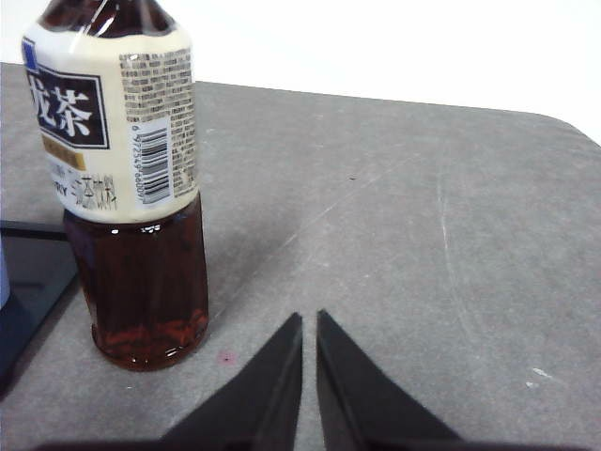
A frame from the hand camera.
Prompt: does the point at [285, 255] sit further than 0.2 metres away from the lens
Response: yes

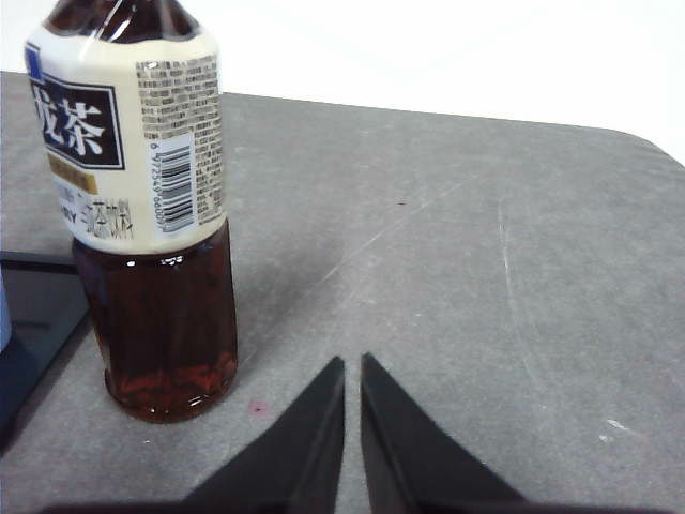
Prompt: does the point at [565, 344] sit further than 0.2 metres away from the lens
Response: yes

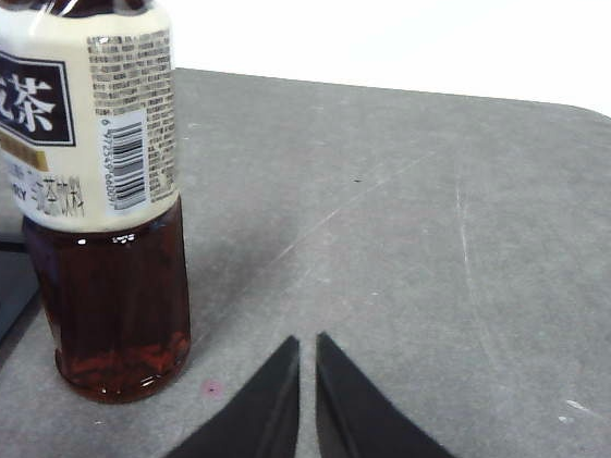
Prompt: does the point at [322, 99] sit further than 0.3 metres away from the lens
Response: yes

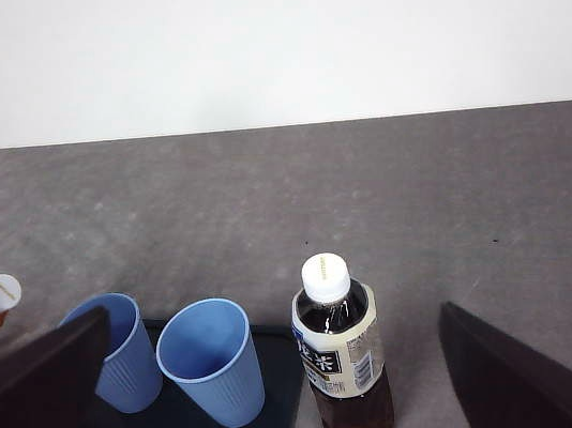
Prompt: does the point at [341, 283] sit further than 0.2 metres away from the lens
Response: yes

